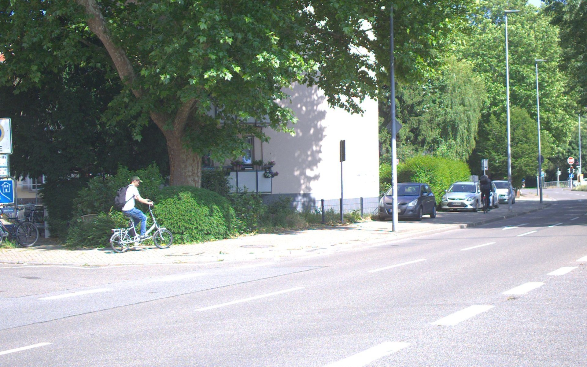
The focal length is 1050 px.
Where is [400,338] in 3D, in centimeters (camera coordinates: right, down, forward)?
(103, 150, 993)

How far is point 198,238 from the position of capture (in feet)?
88.6

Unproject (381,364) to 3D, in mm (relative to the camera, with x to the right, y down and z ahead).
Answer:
(736, 1507, 8593)

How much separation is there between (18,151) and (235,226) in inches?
252

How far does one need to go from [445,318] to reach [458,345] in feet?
6.16

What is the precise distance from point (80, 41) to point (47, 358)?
19505 millimetres

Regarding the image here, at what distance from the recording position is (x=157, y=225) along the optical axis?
1012 inches

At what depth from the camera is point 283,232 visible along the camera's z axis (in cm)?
3163

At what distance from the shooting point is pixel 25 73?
33.5m

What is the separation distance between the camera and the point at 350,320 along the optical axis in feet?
37.4

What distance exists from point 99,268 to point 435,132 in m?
56.6

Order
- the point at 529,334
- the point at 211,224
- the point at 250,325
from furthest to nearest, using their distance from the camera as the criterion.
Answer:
the point at 211,224, the point at 250,325, the point at 529,334

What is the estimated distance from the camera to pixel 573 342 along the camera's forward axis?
9489 mm

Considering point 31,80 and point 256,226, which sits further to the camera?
point 31,80

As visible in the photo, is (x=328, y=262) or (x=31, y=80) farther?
(x=31, y=80)

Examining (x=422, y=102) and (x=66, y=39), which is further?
(x=422, y=102)

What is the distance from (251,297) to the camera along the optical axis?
567 inches

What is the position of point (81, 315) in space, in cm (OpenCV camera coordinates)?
(-255, 164, 1272)

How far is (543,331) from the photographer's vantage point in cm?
1025

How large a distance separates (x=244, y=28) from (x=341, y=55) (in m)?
8.88

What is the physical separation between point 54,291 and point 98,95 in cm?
1715

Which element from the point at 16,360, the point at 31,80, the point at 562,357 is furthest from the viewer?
the point at 31,80

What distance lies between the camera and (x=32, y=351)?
9.82m
